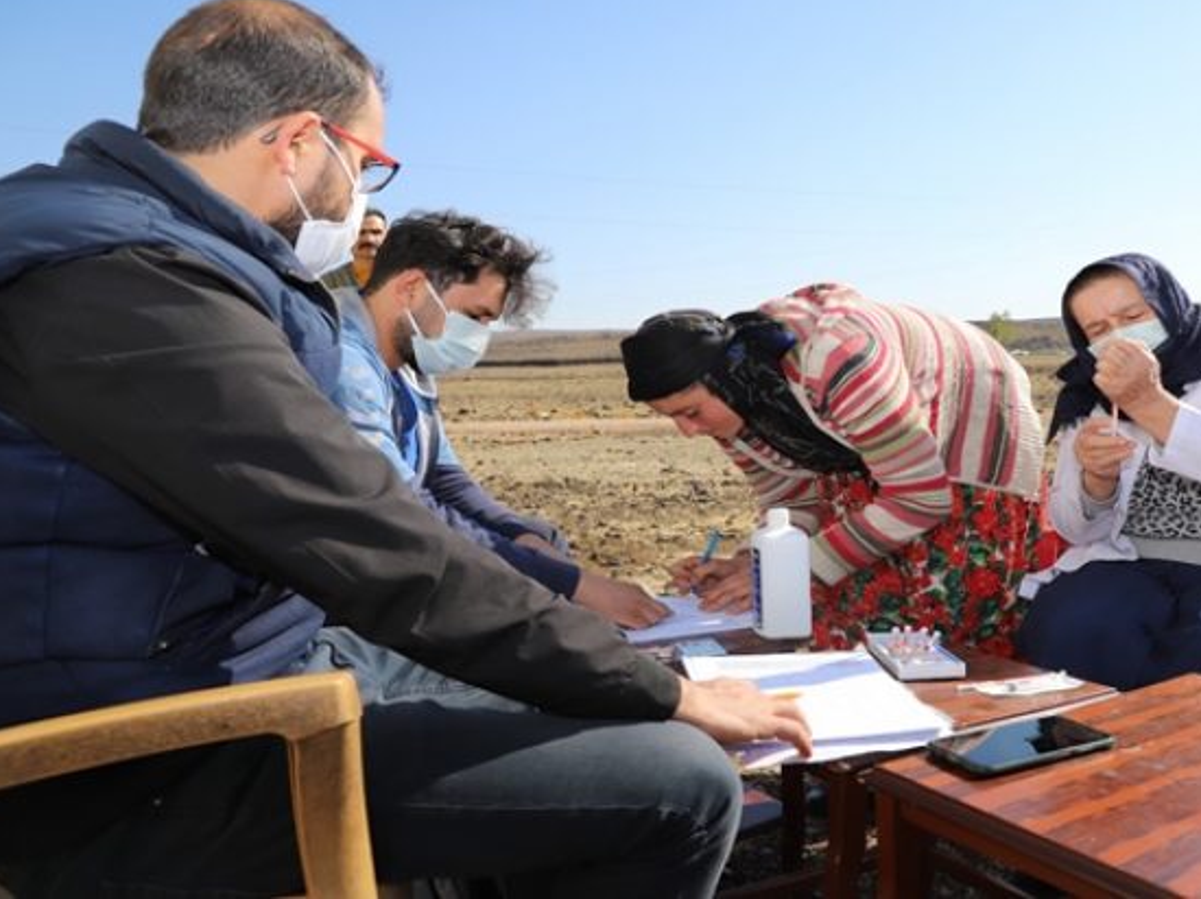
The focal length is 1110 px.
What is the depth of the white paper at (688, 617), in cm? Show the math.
Endpoints: (624, 633), (754, 614)
Actual size ≈ 32.7 cm
Apparent size = √((754 − 624)² + (633 − 614)²) = 131 px
Distance = focal length × actual size ÷ apparent size = 1110 × 32.7 ÷ 131 = 277.1 cm
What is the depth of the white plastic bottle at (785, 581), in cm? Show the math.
Endpoints: (779, 507), (783, 641)
Actual size ≈ 31.2 cm
Apparent size = √((783 − 779)² + (641 − 507)²) = 134 px
Distance = focal length × actual size ÷ apparent size = 1110 × 31.2 ÷ 134 = 258.4 cm
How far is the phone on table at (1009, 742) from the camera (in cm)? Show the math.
Endpoints: (937, 763), (1092, 726)
Actual size ≈ 24.9 cm
Apparent size = √((1092 − 937)² + (763 − 726)²) = 159 px
Distance = focal length × actual size ÷ apparent size = 1110 × 24.9 ÷ 159 = 173.8 cm
